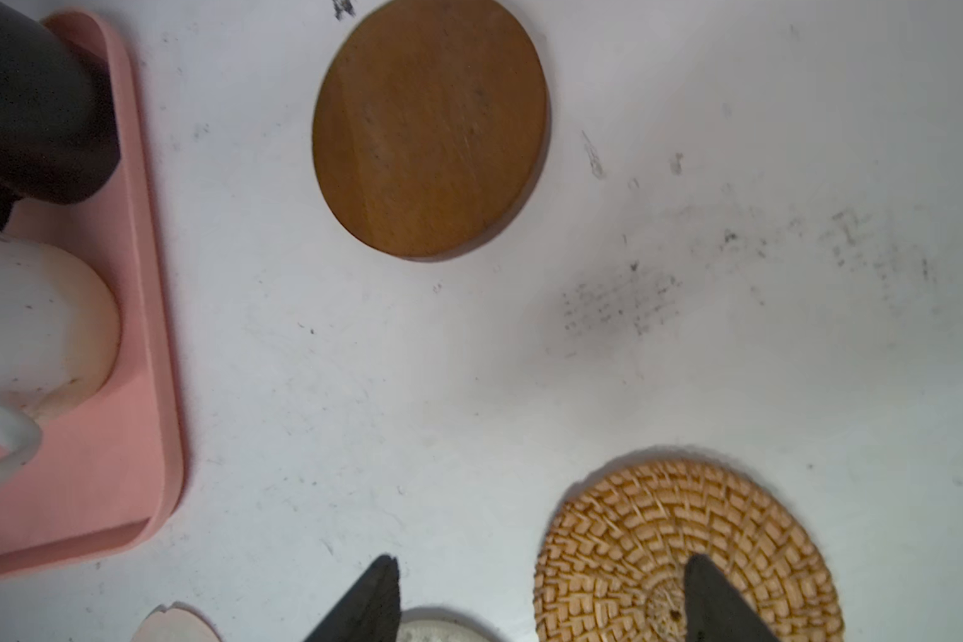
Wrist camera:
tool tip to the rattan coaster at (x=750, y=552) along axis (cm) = 3.9
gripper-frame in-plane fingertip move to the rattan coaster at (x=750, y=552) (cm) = right by 7.5 / down by 4.4
